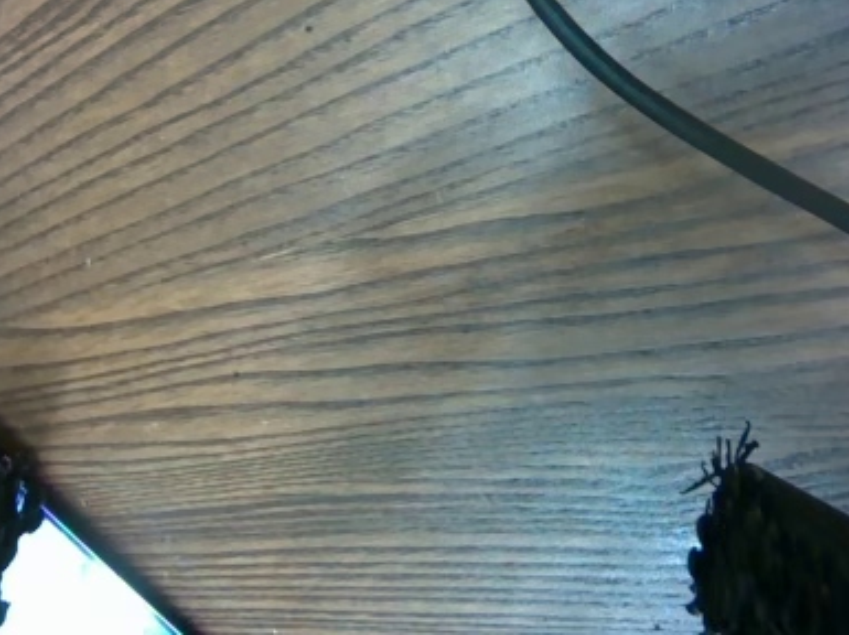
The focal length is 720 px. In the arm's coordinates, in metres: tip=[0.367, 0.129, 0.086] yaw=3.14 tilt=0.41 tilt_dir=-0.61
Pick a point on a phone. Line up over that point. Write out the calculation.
Phone: at (67, 592)
Spot straight below the gripper: (493, 303)
Gap right in the picture: about -0.144 m
Gap up in the picture: about -0.120 m
Picture right, in the arm's axes = (cos(yaw), sin(yaw)) = (cos(3.14), sin(3.14)) = (-1.000, 0.002)
Picture up, in the arm's axes = (-sin(yaw), cos(yaw)) = (-0.002, -1.000)
Move = gap right * picture right + gap up * picture up = -0.144 * (-1.000, 0.002) + (-0.120) * (-0.002, -1.000) = (0.144, 0.120) m
Target = tip + move = (0.367, 0.129) + (0.144, 0.120) = (0.511, 0.249) m
Distance to move = sqrt(0.144^2 + 0.120^2) = 0.187 m
Lined up to begin with (within 0.02 m)? 0.187 >= 0.02, so no
